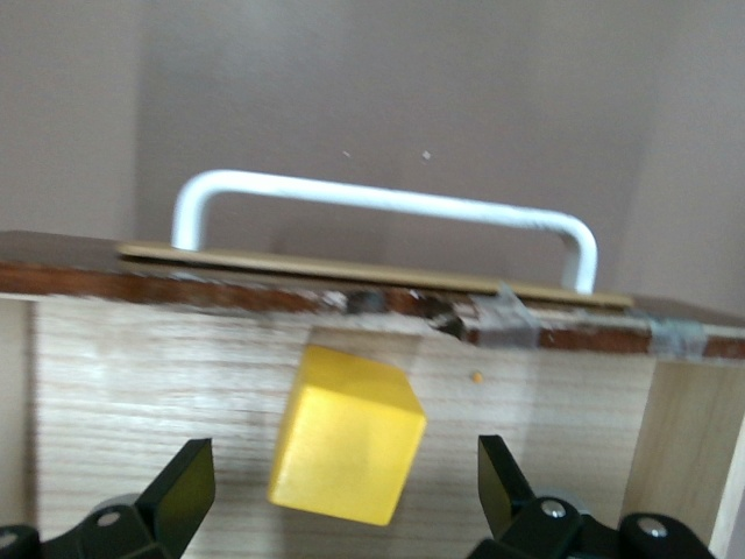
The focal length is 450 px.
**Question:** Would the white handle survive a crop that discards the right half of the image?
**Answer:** no

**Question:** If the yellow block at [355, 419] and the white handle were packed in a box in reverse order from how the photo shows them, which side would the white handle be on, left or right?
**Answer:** left

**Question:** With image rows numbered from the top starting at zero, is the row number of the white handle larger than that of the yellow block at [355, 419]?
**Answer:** no

